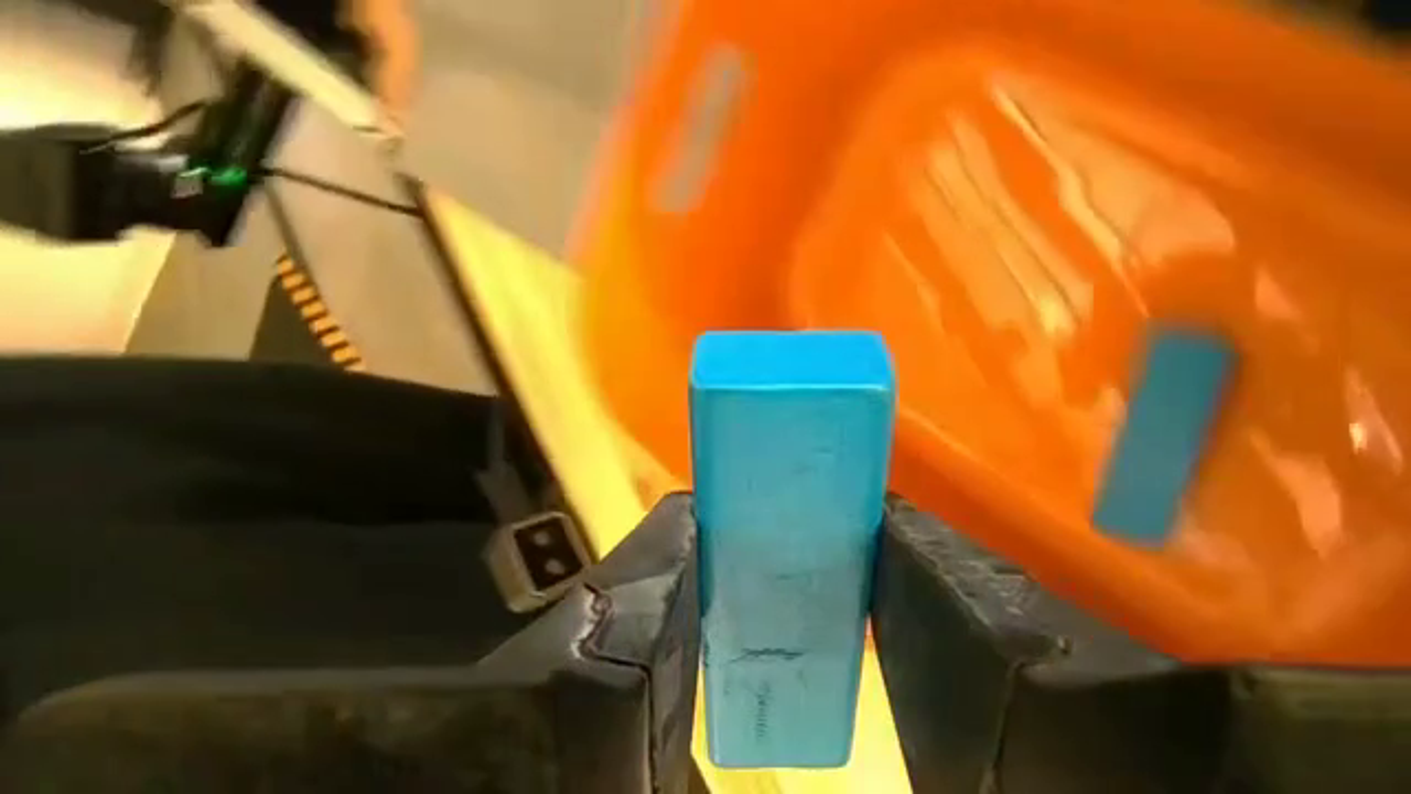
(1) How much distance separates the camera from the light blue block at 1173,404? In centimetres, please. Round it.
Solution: I'd estimate 25 cm.
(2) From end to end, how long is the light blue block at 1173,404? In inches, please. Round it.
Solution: 3 in.
